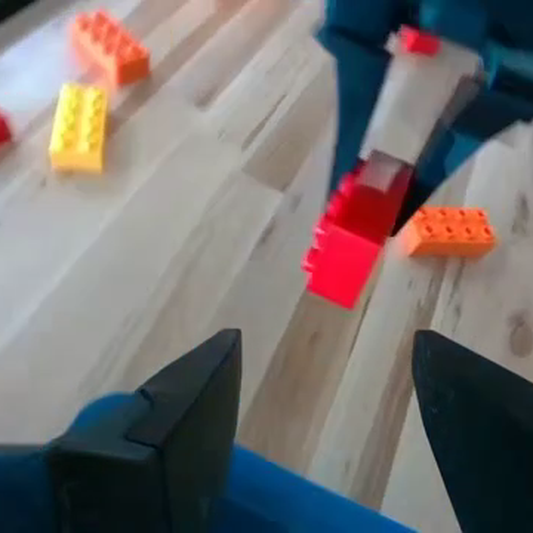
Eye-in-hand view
> The yellow brick near (76, 145): how wide? Give it in centimetres.
From the image, the width of the yellow brick near (76, 145) is estimated at 3.2 centimetres.
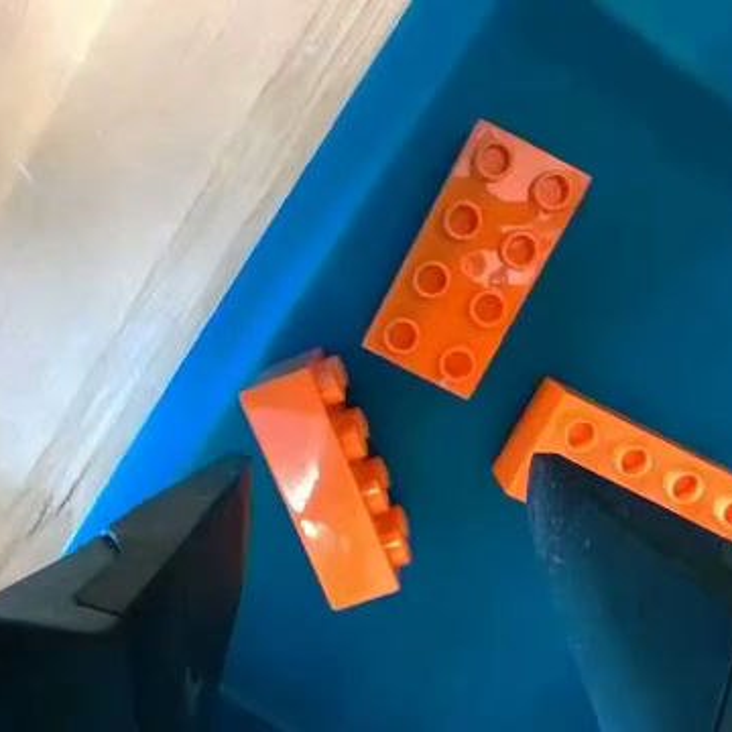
> The long orange block near (511, 194): how wide? Give it in centimetres.
From the image, the width of the long orange block near (511, 194) is estimated at 3.2 centimetres.
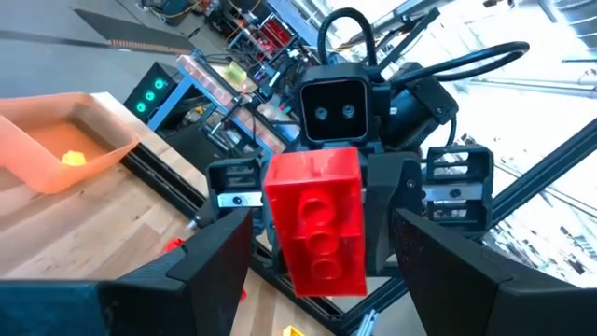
> The red block near (312, 182): how wide? Give it in centimetres.
From the image, the width of the red block near (312, 182) is estimated at 3.3 centimetres.
